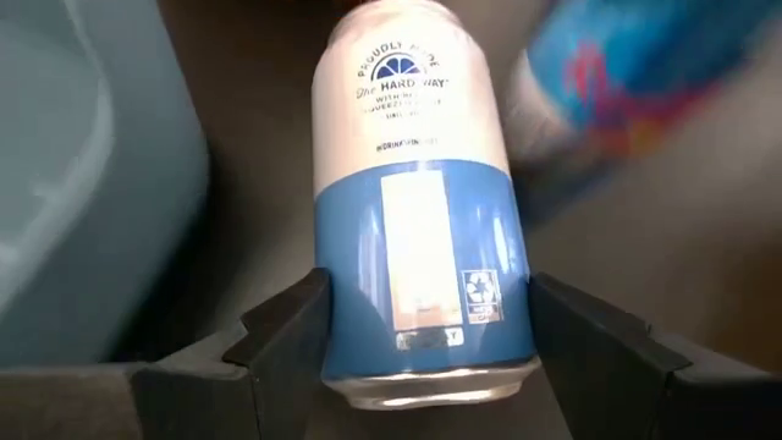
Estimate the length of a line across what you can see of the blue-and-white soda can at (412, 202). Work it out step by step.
True size ≈ 5.7 cm
Opposite edges: (315, 210), (514, 194)
Size in pixels = √((514 − 315)² + (210 − 194)²) = 200 px
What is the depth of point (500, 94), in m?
0.171
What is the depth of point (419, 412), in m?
0.137
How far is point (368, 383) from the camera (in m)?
0.090
